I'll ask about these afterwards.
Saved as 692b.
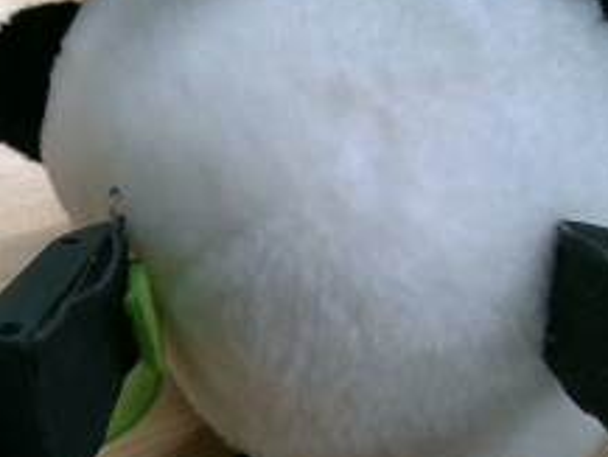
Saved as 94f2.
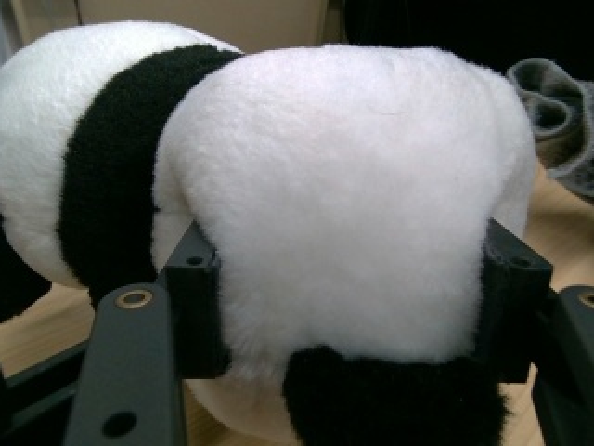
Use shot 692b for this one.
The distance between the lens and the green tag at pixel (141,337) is 9 centimetres.
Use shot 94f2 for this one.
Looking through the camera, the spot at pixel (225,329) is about 8 centimetres away.
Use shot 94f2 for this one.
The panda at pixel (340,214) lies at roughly 7 centimetres from the camera.
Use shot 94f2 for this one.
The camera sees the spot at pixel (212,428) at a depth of 18 centimetres.
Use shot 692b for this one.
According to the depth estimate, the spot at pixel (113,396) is 8 centimetres from the camera.
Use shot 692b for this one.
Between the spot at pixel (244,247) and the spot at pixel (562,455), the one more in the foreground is the spot at pixel (244,247).
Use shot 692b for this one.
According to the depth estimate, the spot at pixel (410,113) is 10 centimetres from the camera.
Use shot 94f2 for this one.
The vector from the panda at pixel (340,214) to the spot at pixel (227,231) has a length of 2 centimetres.
